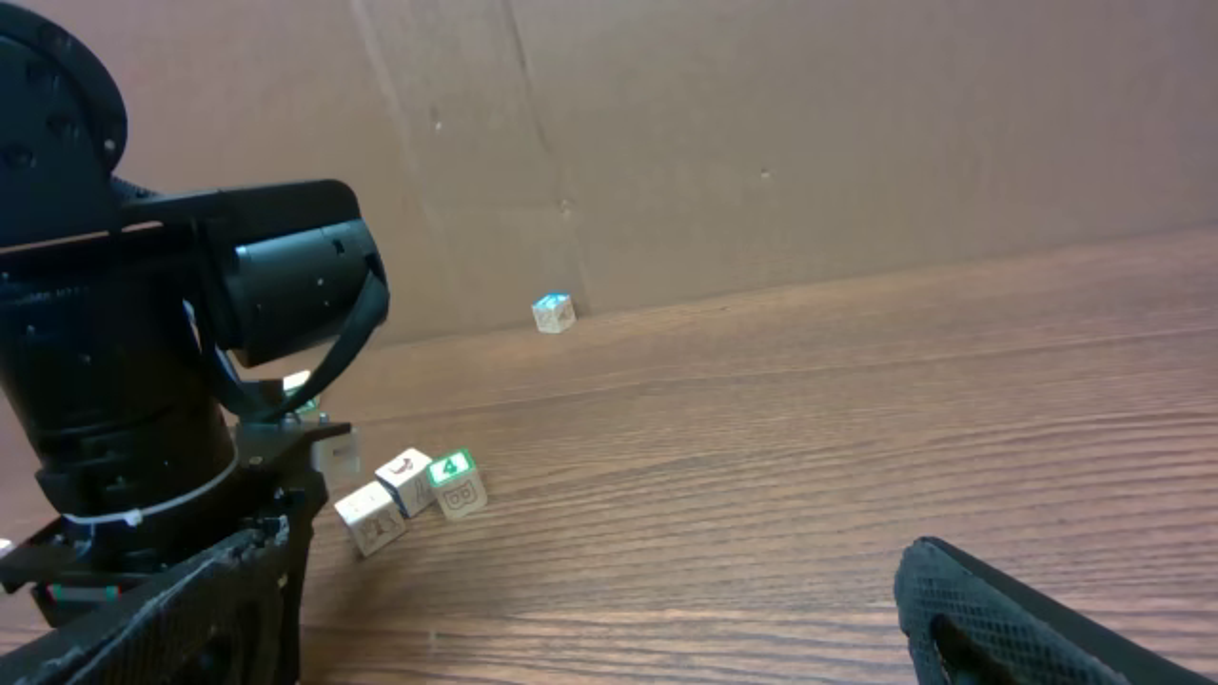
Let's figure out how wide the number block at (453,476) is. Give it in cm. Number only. 3.0
